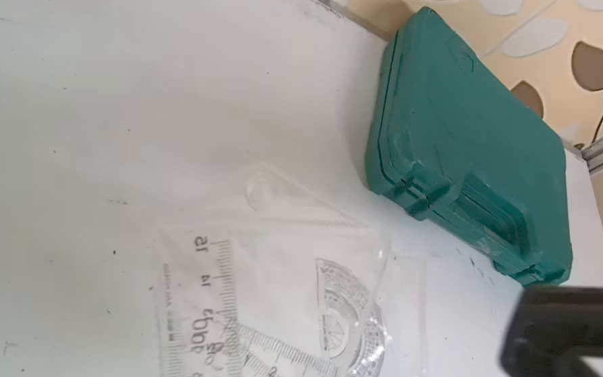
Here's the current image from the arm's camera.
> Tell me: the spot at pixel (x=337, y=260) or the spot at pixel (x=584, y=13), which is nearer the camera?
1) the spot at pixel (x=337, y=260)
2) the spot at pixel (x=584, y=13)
1
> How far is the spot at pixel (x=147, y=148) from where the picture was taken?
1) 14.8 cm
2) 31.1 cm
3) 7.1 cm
2
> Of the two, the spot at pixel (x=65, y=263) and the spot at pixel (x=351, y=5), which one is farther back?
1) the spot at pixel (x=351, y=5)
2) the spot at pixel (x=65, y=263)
1
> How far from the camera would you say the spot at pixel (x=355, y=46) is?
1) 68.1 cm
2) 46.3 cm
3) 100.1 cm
2
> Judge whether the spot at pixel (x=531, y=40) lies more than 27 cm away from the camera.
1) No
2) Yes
2
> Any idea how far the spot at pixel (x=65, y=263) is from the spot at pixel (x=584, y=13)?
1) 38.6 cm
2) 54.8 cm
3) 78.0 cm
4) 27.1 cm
2
